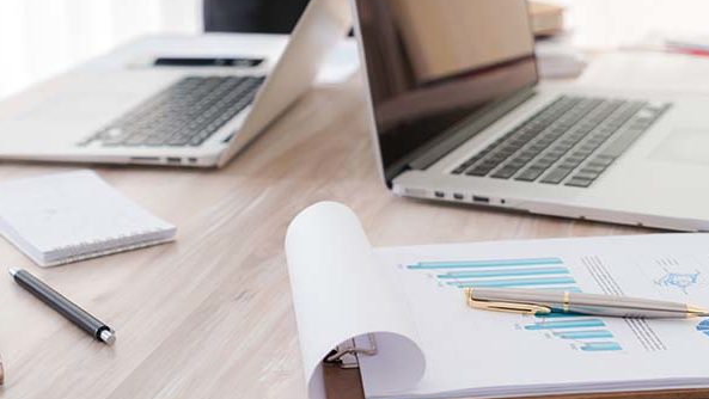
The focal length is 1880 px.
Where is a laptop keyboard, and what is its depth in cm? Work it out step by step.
Position in the image: (564, 142)
Edges: (454, 173), (670, 106)
Apparent span = √((670 − 454)² + (173 − 106)²) = 226 px
Real span ≈ 16.3 cm
Distance from the camera = focal length × real span / apparent span = 1880 × 16.3 / 226 = 135.6 cm
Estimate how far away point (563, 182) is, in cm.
126.7
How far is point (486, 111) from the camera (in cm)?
142.9
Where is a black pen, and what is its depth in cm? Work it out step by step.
Position in the image: (63, 306)
Edges: (10, 269), (115, 339)
Apparent span = √((115 − 10)² + (339 − 269)²) = 126 px
Real span ≈ 7.5 cm
Distance from the camera = focal length × real span / apparent span = 1880 × 7.5 / 126 = 111.9 cm
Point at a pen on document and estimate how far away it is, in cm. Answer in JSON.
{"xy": [578, 305], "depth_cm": 106.2}
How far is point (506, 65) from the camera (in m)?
1.49
